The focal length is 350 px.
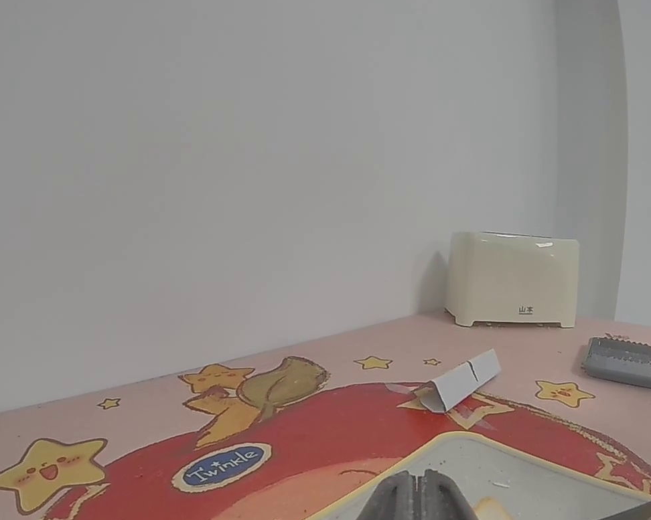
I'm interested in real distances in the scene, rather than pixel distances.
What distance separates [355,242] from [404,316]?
0.17 metres

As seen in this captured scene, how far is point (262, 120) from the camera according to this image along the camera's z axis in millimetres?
396

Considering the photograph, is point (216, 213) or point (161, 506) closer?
point (161, 506)

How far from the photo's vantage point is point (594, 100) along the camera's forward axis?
110.4cm

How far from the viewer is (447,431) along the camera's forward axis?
0.22 metres

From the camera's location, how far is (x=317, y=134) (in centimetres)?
44.9

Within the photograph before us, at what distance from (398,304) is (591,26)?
4.954ft

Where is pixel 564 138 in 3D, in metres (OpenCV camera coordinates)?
(0.964, -0.540, 1.209)

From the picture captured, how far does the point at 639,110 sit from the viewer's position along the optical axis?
96.5 centimetres

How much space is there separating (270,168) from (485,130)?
24.02 inches

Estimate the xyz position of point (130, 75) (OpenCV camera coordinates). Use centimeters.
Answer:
(-18.6, -17.2, 29.9)

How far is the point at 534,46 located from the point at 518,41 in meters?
0.19

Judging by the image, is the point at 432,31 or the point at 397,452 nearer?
the point at 397,452

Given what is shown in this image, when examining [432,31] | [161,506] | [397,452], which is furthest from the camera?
[432,31]

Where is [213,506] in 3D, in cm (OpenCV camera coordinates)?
(-6.5, 12.6, 15.8)

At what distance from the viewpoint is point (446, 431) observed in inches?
8.62

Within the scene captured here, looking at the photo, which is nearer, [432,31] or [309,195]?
[309,195]

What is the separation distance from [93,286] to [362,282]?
34.7 cm

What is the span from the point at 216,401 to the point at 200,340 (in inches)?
3.67

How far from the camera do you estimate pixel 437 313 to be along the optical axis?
0.60m

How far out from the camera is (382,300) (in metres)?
0.55

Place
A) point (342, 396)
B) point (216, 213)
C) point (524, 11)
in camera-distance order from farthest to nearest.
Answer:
point (524, 11)
point (216, 213)
point (342, 396)

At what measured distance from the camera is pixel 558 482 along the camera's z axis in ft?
0.47
